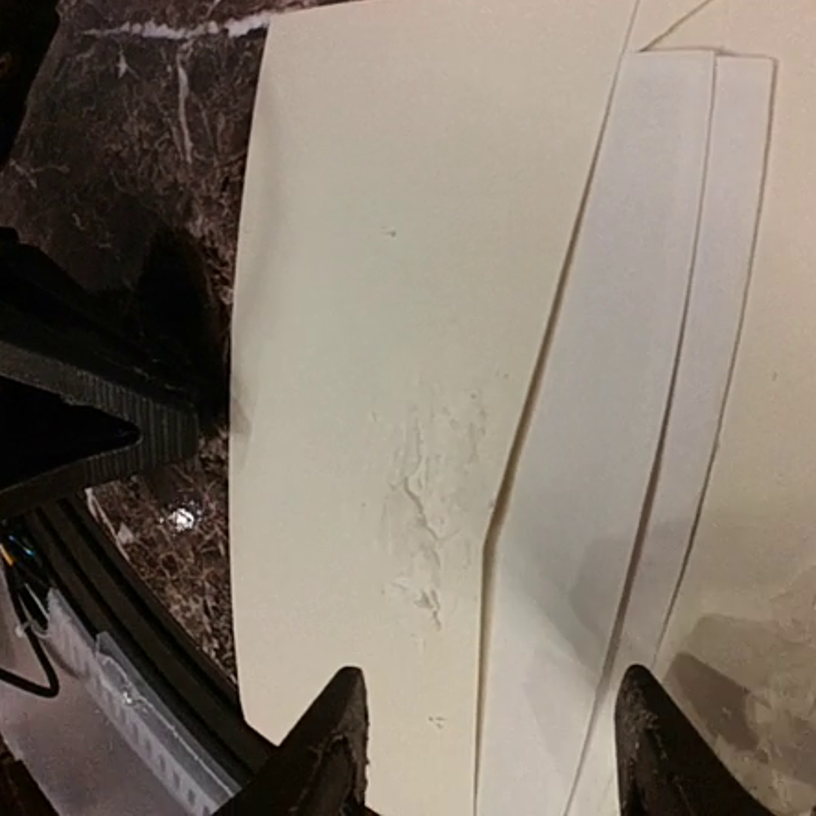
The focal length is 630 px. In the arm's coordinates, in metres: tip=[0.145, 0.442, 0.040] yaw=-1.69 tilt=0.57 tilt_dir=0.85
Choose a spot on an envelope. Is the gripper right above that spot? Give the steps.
Envelope: at (430, 144)
Spot straight below the gripper: (563, 616)
Gap right in the image ≈ -0.029 m
Gap up in the image ≈ 0.094 m
Image right, in the arm's axes = (cos(yaw), sin(yaw)) = (cos(-1.69), sin(-1.69)) = (-0.119, -0.993)
Image up, in the arm's axes = (-sin(yaw), cos(yaw)) = (0.993, -0.119)
Move = gap right × image right + gap up × image up = -0.029 × (-0.119, -0.993) + 0.094 × (0.993, -0.119) = (0.097, 0.018) m
Target = tip + move = (0.145, 0.442) + (0.097, 0.018) = (0.242, 0.460) m
Distance to move = √(0.097² + 0.018²) = 0.099 m
Lined up (within 0.02 m)? 0.099 ≥ 0.02, so no
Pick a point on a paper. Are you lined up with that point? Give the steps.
Paper: at (562, 547)
Spot straight below the gripper: (563, 616)
Gap right in the image ≈ -0.001 m
Gap up in the image ≈ 0.016 m
Image right, in the arm's axes = (cos(yaw), sin(yaw)) = (cos(-1.69), sin(-1.69)) = (-0.119, -0.993)
Image up, in the arm's axes = (-sin(yaw), cos(yaw)) = (0.993, -0.119)
Move = gap right × image right + gap up × image up = -0.001 × (-0.119, -0.993) + 0.016 × (0.993, -0.119) = (0.016, -0.001) m
Target = tip + move = (0.145, 0.442) + (0.016, -0.001) = (0.161, 0.441) m
Distance to move = √(0.016² + (-0.001)²) = 0.016 m
Lined up (within 0.02 m)? 0.016 < 0.02, so yes
